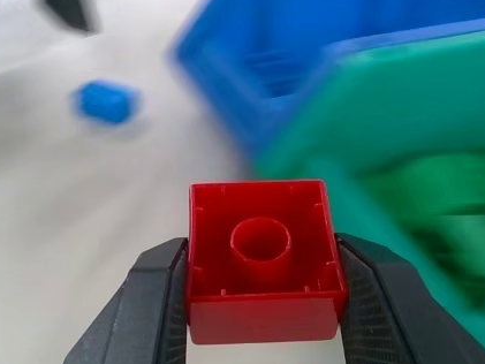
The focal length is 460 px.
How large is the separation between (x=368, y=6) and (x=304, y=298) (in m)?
0.288

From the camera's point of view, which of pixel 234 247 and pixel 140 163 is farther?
pixel 140 163

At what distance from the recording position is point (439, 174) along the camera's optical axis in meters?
0.200

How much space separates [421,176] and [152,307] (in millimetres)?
164

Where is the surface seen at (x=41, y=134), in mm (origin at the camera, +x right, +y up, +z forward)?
(-126, 30, 286)

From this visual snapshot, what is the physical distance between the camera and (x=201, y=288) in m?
0.089

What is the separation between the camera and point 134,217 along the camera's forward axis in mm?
234

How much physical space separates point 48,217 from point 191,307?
17.3cm

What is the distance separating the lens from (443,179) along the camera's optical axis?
7.84 inches

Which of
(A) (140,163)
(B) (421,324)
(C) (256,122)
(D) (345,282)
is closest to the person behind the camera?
(B) (421,324)

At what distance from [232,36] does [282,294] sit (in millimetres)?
235

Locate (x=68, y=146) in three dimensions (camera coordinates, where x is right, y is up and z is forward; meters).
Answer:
(-0.106, 0.021, 0.277)

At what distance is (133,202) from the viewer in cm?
24.3

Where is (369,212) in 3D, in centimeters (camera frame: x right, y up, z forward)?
(4.5, -1.1, 16.2)

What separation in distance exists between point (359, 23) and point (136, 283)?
29.9 cm

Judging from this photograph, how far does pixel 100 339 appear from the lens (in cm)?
6.3

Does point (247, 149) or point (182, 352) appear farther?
point (247, 149)

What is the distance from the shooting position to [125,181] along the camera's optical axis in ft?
0.840

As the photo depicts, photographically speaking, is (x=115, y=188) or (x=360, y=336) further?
(x=115, y=188)

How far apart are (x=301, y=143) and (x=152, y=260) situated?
0.394ft

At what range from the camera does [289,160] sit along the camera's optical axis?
0.628ft

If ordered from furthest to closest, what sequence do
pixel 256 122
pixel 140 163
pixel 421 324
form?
pixel 140 163, pixel 256 122, pixel 421 324

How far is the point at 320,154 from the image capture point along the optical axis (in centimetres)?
19.8
